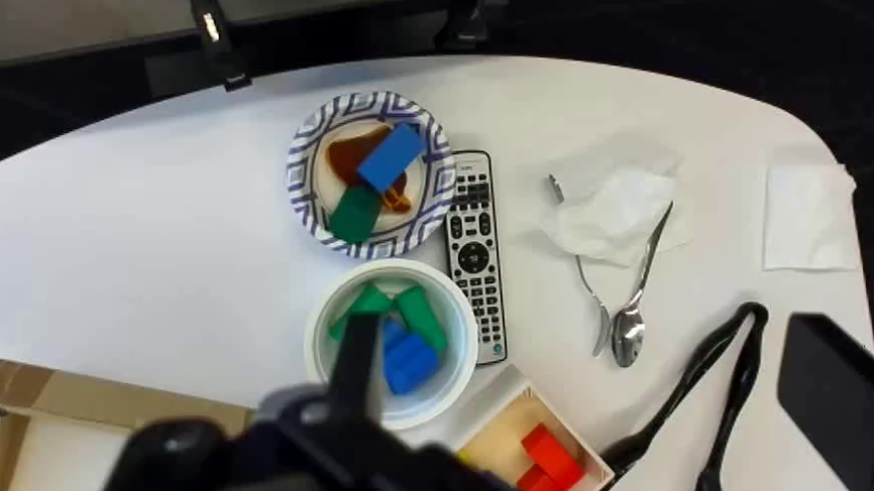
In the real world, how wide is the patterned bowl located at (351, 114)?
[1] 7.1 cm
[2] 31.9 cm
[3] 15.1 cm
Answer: [3] 15.1 cm
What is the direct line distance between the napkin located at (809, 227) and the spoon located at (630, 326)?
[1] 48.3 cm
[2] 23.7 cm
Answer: [2] 23.7 cm
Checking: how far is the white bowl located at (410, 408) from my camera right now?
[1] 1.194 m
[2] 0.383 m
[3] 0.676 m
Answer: [3] 0.676 m
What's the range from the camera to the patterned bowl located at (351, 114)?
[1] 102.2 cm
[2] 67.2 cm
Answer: [2] 67.2 cm
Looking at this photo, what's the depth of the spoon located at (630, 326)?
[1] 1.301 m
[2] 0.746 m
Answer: [2] 0.746 m
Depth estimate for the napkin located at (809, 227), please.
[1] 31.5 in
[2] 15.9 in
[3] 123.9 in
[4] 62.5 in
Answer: [1] 31.5 in
